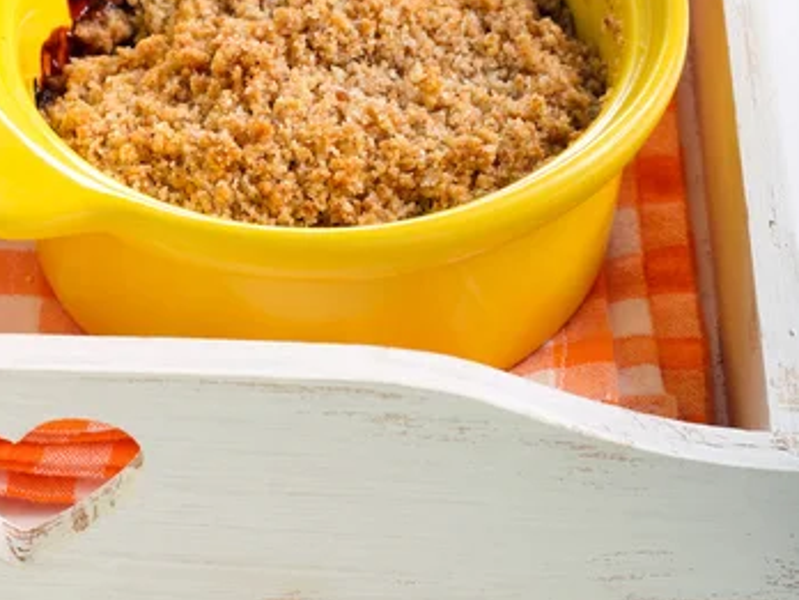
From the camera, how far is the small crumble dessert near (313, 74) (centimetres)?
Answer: The camera is 49.3 centimetres from the small crumble dessert near (313, 74).
